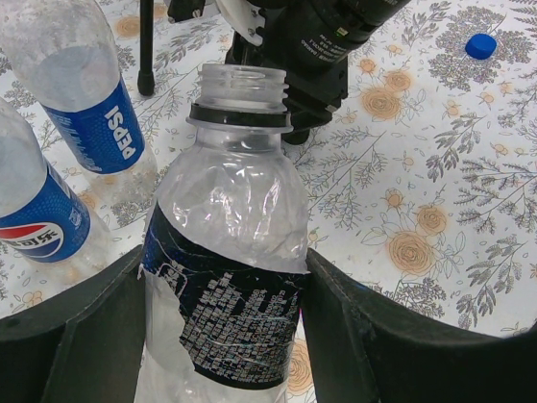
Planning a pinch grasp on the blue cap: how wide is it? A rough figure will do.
1 inch
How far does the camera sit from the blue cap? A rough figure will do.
17 inches
